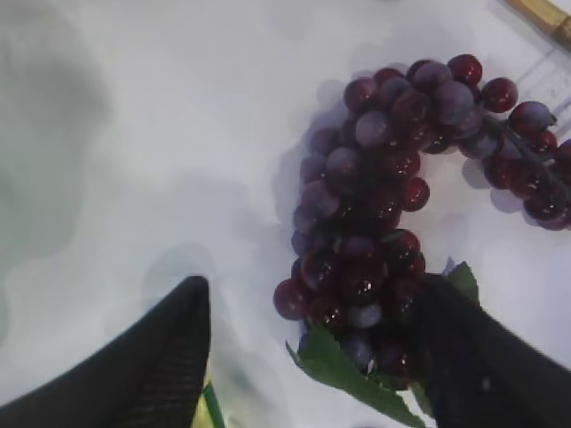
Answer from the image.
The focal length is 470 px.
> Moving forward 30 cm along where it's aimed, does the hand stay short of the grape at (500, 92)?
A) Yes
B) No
B) No
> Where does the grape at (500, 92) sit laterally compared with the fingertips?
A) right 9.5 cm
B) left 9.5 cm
A) right 9.5 cm
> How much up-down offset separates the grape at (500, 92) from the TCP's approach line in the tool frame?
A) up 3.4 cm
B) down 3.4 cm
A) up 3.4 cm
